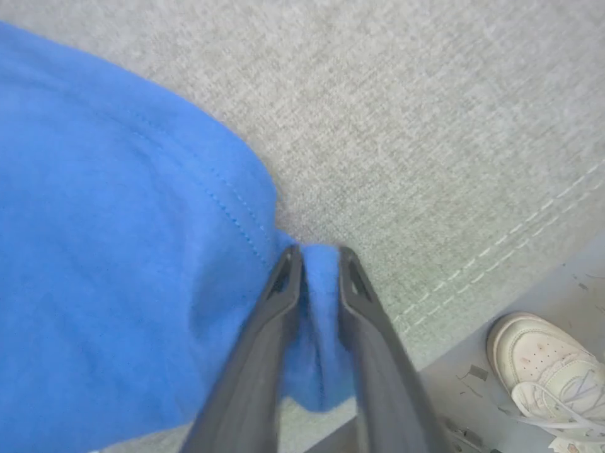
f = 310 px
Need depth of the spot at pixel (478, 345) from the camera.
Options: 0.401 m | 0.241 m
0.401 m
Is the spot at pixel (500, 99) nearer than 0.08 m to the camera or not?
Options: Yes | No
No
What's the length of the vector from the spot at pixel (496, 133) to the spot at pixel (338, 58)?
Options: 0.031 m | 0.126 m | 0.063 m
0.063 m
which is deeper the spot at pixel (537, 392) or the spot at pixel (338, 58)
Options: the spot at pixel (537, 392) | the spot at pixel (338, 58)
the spot at pixel (537, 392)
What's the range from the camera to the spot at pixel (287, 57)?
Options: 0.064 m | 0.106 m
0.106 m
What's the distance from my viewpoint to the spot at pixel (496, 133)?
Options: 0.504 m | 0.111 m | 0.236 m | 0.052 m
0.111 m
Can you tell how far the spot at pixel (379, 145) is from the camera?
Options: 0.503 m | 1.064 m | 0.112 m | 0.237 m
0.112 m
